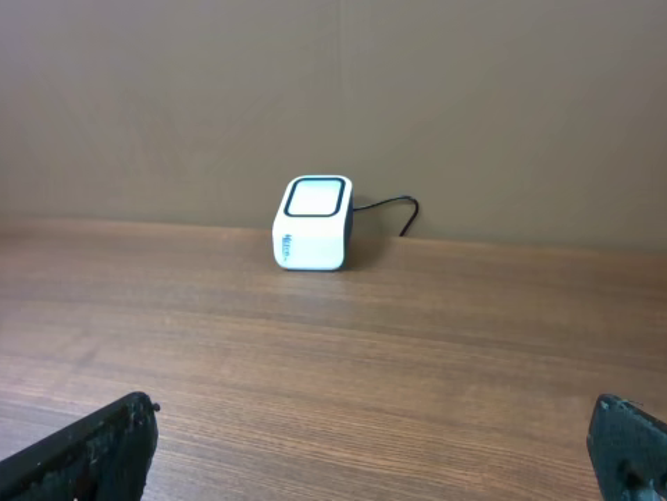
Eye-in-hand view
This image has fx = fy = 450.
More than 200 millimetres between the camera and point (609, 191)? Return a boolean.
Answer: True
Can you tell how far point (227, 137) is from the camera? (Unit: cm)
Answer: 68.0 centimetres
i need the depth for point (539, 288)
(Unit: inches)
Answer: 19.0 inches
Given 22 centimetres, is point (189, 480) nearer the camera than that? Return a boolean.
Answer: False
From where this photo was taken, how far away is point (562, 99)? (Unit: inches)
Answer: 20.5 inches
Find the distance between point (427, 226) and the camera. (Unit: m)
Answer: 0.643 metres
